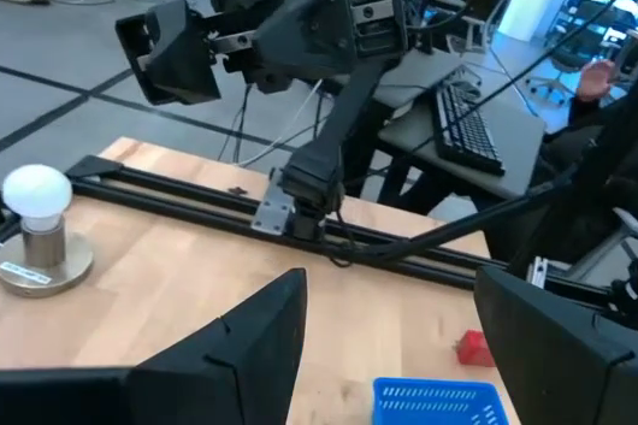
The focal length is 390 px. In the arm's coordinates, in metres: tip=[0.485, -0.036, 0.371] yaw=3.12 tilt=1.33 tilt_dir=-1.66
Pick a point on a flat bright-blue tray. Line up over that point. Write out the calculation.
Flat bright-blue tray: at (433, 400)
Spot straight below the gripper: below the image
Offset right in the image ~ 0.179 m
Offset up in the image ~ 0.177 m
Image right, in the arm's axes = (cos(yaw), sin(yaw)) = (cos(3.12), sin(3.12)) = (-1.000, 0.022)
Image up, in the arm's axes = (-sin(yaw), cos(yaw)) = (-0.022, -1.000)
Move = offset right * image right + offset up * image up = 0.179 * (-1.000, 0.022) + 0.177 * (-0.022, -1.000) = (-0.183, -0.173) m
Goal = tip + move = (0.485, -0.036) + (-0.183, -0.173) = (0.302, -0.209) m
Length of the move = sqrt((-0.183)**2 + (-0.173)**2) = 0.252 m
Lined up to begin with (within 0.02 m)? 0.252 >= 0.02, so no
